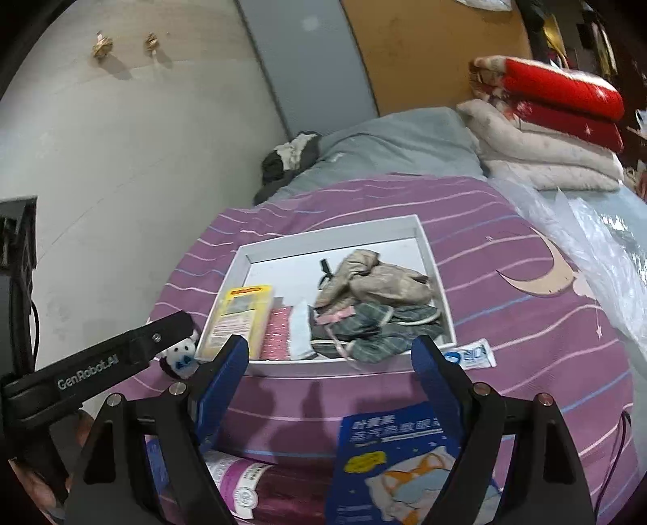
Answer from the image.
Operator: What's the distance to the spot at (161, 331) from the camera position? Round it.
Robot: 0.12 meters, roughly.
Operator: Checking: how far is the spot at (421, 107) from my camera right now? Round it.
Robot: 0.81 meters, roughly.
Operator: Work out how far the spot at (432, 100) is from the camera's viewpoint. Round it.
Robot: Its depth is about 0.77 meters.
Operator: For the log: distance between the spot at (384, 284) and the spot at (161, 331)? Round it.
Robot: I'd say 0.17 meters.
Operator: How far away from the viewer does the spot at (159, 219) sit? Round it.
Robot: Estimated at 0.47 meters.
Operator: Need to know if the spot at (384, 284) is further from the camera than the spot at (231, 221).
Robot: No
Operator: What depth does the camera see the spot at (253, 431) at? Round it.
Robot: Somewhere near 0.18 meters.
